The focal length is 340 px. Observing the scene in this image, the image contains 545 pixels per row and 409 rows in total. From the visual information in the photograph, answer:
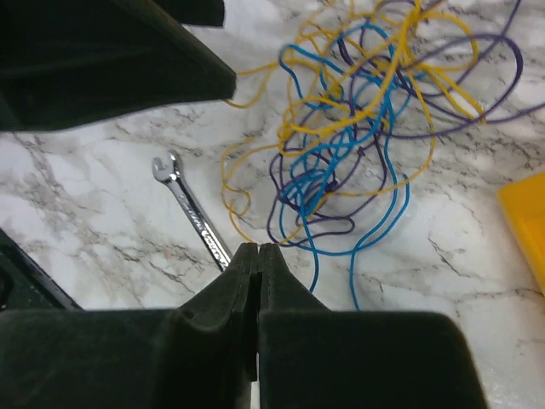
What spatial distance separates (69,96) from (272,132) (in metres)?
0.13

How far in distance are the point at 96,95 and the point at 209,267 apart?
150 mm

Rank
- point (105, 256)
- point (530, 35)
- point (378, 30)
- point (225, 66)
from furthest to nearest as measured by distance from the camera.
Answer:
point (105, 256) → point (378, 30) → point (530, 35) → point (225, 66)

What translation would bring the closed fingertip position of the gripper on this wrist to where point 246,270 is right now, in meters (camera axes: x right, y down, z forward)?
(-0.003, 0.001, -0.042)

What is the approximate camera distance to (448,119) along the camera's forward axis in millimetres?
188

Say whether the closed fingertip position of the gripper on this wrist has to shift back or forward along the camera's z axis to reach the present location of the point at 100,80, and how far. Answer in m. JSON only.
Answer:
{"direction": "back", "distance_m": 0.031}

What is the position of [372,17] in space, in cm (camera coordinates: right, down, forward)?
(6.1, -11.7, 20.6)

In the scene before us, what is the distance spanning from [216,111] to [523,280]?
0.22 metres

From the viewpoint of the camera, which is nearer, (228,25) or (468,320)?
(468,320)

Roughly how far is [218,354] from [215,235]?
195mm

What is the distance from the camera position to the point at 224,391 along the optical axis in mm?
61

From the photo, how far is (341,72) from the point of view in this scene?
212mm

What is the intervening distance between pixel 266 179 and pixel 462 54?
0.14 m

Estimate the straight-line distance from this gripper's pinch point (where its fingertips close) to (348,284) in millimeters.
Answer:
81

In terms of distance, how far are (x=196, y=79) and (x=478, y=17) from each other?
164 millimetres

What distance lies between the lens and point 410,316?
0.109 feet

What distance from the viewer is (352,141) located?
0.20 meters

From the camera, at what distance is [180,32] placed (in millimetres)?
116

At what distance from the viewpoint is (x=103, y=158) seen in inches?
11.33

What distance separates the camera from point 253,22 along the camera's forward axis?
0.779 feet

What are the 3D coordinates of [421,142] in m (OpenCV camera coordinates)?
(0.085, -0.037, 0.193)

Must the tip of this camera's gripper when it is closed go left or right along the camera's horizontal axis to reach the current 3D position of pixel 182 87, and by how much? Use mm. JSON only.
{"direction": "left", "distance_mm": 30}

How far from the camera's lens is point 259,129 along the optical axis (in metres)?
0.23

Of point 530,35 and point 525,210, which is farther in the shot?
point 530,35

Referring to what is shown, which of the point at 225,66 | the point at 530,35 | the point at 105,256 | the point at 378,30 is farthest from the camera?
the point at 105,256

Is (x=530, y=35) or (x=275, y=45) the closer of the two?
(x=530, y=35)

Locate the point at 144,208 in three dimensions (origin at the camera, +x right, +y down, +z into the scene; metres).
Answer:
(-0.105, 0.002, 0.268)
